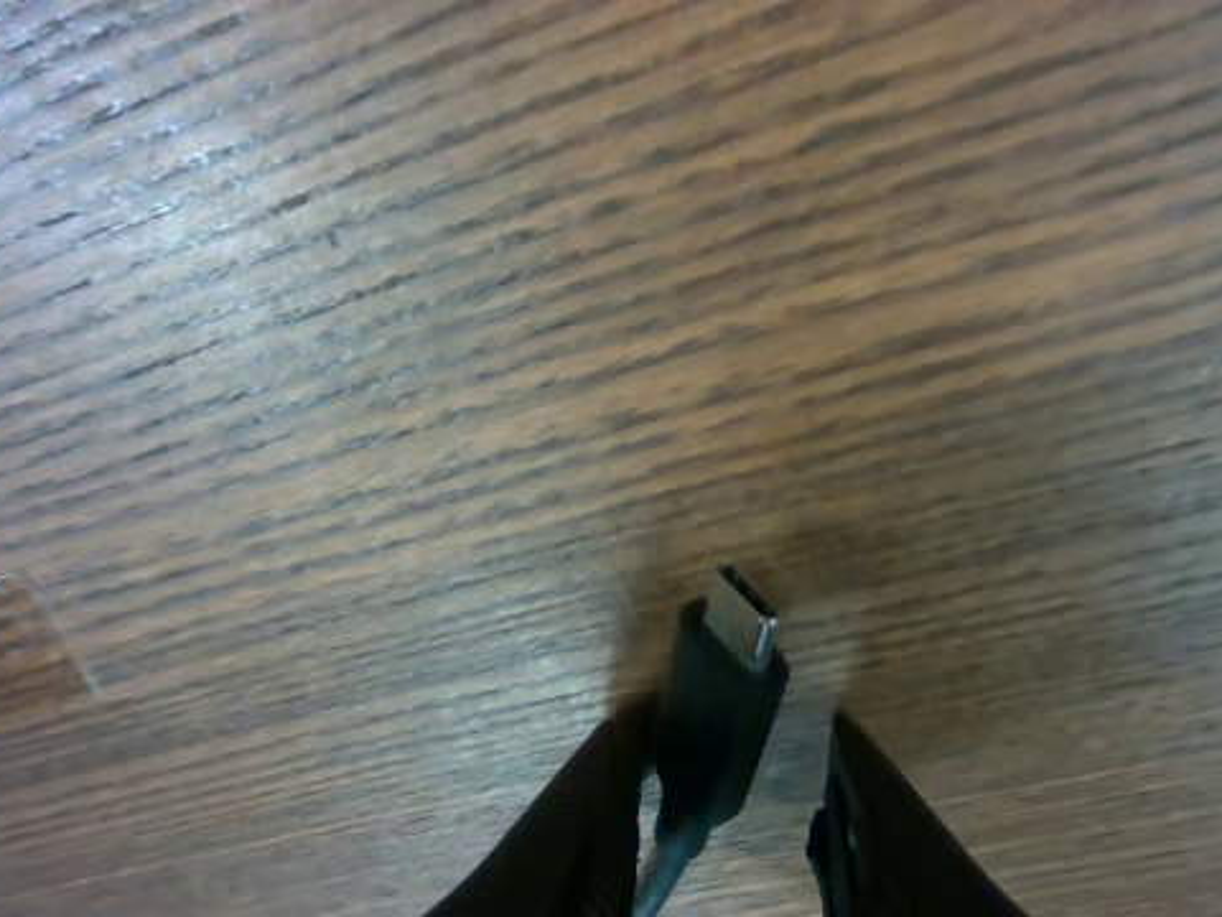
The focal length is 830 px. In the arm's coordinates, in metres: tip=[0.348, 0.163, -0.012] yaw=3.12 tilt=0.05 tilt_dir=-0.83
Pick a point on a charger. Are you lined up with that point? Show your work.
Charger: at (724, 694)
Where the gripper would land: (728, 759)
Error right in the picture ~ 0.000 m
Error up in the picture ~ 0.013 m
Picture right, in the arm's axes = (cos(yaw), sin(yaw)) = (cos(3.12), sin(3.12)) = (-1.000, 0.022)
Picture up, in the arm's axes = (-sin(yaw), cos(yaw)) = (-0.022, -1.000)
Move = error right * picture right + error up * picture up = 0.000 * (-1.000, 0.022) + 0.013 * (-0.022, -1.000) = (0.000, -0.013) m
Goal = tip + move = (0.348, 0.163) + (0.000, -0.013) = (0.348, 0.150) m
Distance to move = sqrt(0.000**2 + (-0.013)**2) = 0.013 m
Lined up (within 0.02 m)? 0.013 < 0.02, so yes
